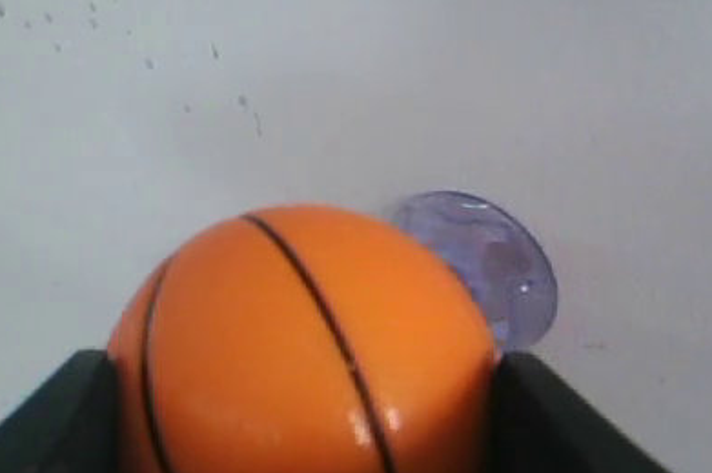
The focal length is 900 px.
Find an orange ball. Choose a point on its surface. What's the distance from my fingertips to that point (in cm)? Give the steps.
Where the fingertips would meet: pixel (304, 415), depth ≈ 12.0 cm
Orange ball: pixel (305, 355), depth ≈ 10.3 cm
Ahead = object depth − fingertip depth = 10.3 − 12.0 = -1.7 cm
Right of the fingertips ≈ 0.0 cm
Down from the fingertips ≈ -1.1 cm
Distance = √(ahead² + right² + down²) = √((-1.7)² + 0.0² + (-1.1)²) = 2.0 cm
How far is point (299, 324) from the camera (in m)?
0.105
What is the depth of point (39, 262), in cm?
30.2
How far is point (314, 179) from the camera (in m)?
0.204
